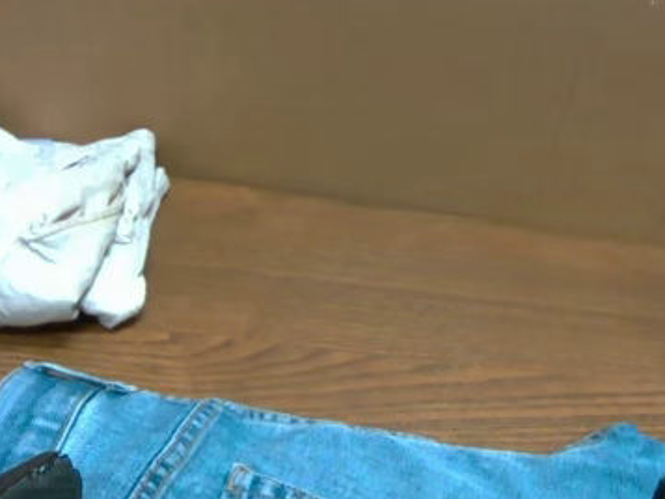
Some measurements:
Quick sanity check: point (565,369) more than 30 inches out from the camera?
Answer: No.
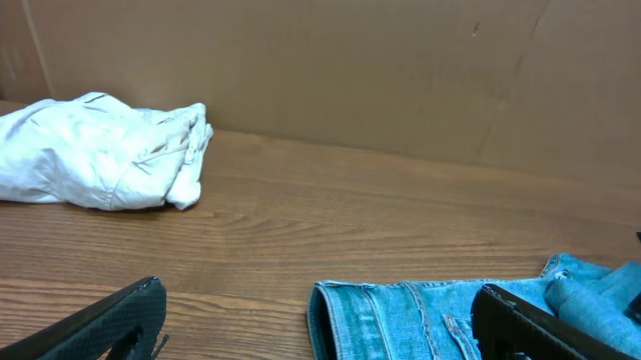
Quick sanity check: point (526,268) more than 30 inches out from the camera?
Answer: No.
